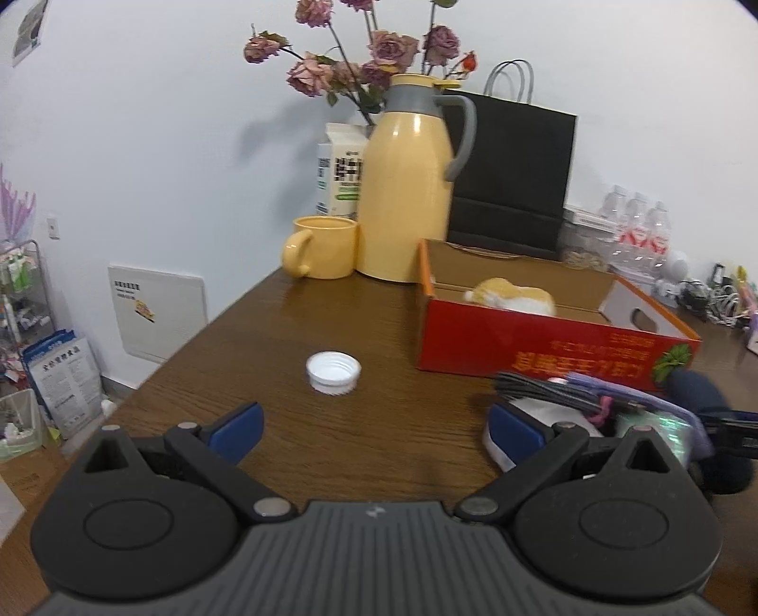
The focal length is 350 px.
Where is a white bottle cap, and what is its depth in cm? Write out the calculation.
Position in the image: (332, 373)
Endpoints: (308, 373), (359, 373)
Size in the image = 359 - 308 = 51 px
Physical size ≈ 4.1 cm
Distance from the camera = focal length × physical size / size in the image = 350 × 4.1 / 51 = 28.1 cm
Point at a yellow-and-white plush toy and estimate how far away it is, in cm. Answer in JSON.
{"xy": [519, 296], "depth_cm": 36.2}
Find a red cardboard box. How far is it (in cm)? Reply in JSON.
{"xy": [609, 332], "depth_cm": 27.4}
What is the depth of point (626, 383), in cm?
29.8
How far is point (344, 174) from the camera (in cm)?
54.3
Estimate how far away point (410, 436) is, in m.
0.240
